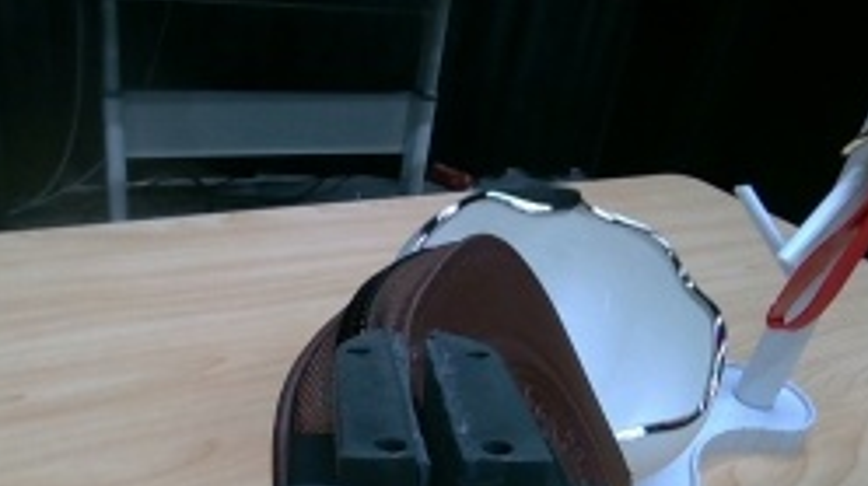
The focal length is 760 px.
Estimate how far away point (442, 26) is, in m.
1.745
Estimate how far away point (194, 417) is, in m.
0.354
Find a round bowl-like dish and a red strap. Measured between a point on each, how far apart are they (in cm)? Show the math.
Round bowl-like dish: at (649, 330), depth: about 32.7 cm
Red strap: at (827, 267), depth: about 32.3 cm
Gap across the image: about 8.0 cm
Depth gap = 32.7 - 32.3 = 0.4 cm
Distance = sqrt(gap across the image^2 + depth gap^2) = sqrt(8.0^2 + 0.4^2) = 8.0 cm
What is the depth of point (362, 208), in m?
0.583
